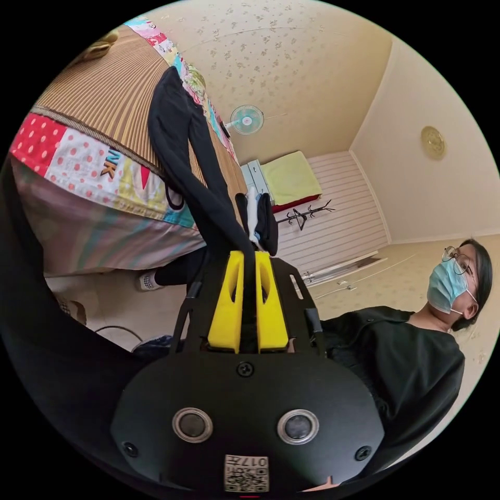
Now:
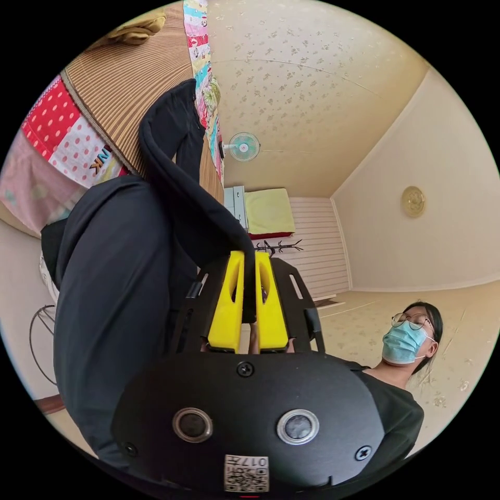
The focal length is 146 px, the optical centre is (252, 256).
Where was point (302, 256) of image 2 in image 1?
[335, 216]
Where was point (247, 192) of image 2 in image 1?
[263, 164]
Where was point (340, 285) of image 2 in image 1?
[380, 240]
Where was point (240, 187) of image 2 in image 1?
[255, 161]
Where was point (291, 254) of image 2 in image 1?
[324, 216]
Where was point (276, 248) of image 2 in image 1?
[307, 214]
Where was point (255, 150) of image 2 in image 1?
[259, 120]
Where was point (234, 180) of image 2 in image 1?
[247, 155]
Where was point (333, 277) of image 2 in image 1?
[370, 233]
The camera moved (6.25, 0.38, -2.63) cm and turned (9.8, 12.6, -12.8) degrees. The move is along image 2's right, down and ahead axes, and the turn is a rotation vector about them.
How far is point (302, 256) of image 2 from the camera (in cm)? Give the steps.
Same point in image 1: (335, 216)
Lens distortion: too large to triangulate
Depth ≈ 295.6 cm
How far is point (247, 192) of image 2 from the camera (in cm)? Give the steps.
Same point in image 1: (263, 164)
Lens distortion: too large to triangulate
Depth ≈ 280.2 cm
